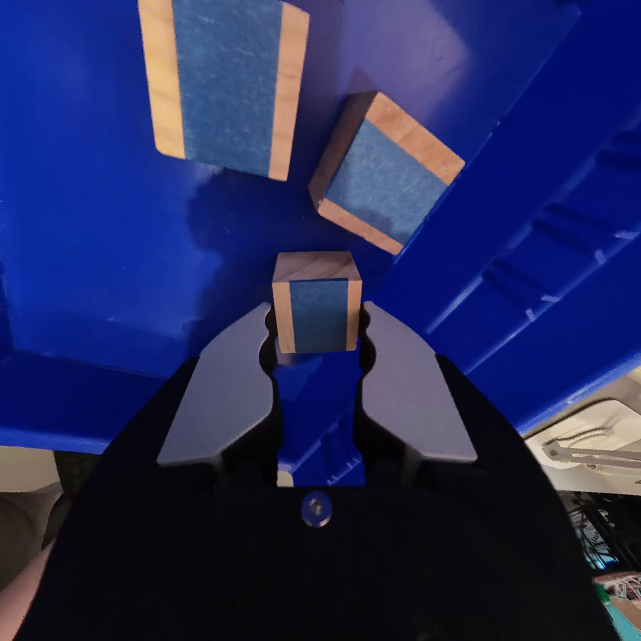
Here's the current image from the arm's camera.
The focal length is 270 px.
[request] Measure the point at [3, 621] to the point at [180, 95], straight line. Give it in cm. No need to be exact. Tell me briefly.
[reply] From the point at [3, 621] to the point at [180, 95] it is 39 cm.
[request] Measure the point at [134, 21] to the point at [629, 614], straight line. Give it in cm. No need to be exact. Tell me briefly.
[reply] From the point at [134, 21] to the point at [629, 614] it is 482 cm.
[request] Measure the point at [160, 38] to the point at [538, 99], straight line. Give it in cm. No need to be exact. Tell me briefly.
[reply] From the point at [160, 38] to the point at [538, 99] it is 13 cm.
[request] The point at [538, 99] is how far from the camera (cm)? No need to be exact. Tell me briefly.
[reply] The range from the camera to the point at [538, 99] is 11 cm.
